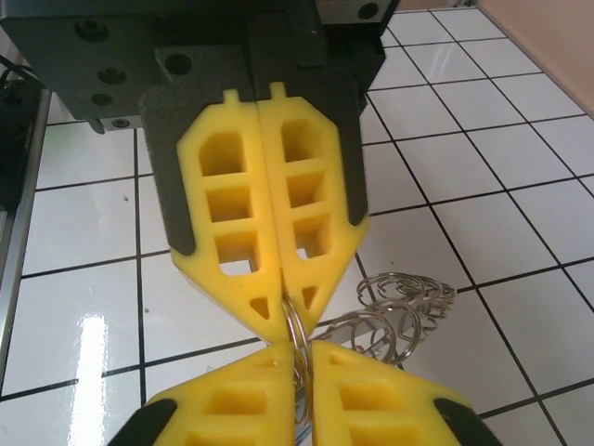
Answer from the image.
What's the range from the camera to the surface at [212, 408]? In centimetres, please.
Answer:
6.8 centimetres, roughly.
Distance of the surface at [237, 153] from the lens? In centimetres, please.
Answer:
That's 9.2 centimetres.
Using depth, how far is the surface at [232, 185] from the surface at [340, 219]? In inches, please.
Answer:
Looks like 1.1 inches.
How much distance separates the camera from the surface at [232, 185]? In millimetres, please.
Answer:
Roughly 86 millimetres.
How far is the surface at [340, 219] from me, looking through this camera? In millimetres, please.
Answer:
I'd say 93 millimetres.
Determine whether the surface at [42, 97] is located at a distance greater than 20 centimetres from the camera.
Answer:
Yes
